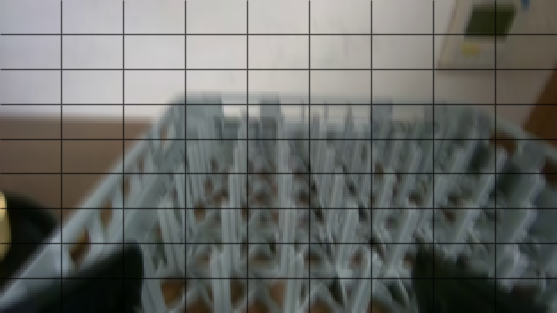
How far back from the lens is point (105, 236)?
9 inches from the camera.
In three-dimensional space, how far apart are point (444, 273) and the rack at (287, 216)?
My estimate is 7 inches.
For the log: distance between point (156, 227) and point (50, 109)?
roughly 19 inches
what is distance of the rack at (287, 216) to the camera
It's 10 inches away.
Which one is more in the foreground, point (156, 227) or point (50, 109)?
The nearer one is point (156, 227).
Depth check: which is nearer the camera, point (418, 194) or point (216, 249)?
The closer one is point (216, 249).
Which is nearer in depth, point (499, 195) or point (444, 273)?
It's point (444, 273).
